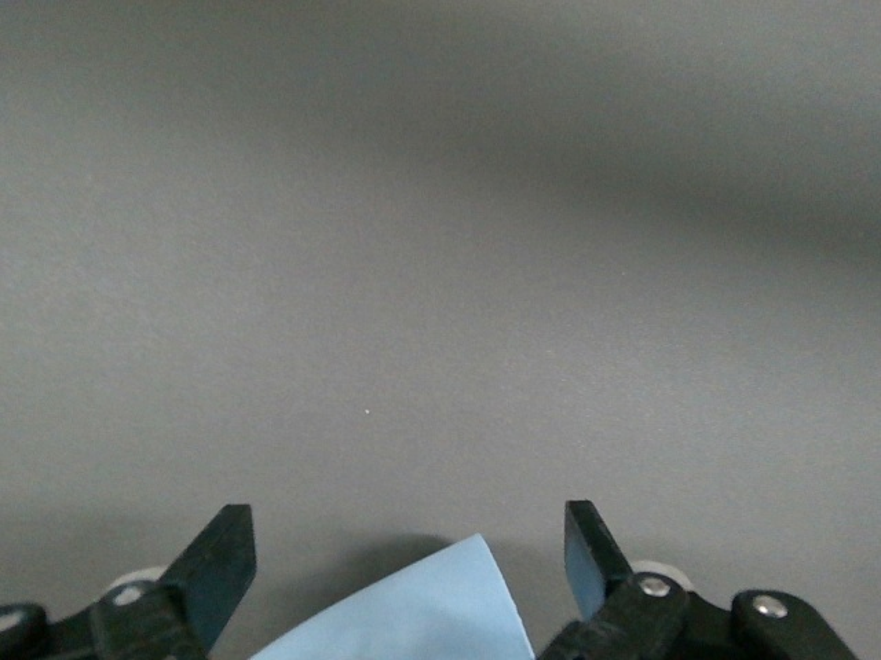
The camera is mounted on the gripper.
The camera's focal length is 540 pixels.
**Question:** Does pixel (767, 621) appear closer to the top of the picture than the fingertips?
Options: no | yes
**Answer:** no

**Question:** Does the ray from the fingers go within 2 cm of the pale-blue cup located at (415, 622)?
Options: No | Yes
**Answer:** No

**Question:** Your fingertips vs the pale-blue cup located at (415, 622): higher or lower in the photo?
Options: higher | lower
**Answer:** higher

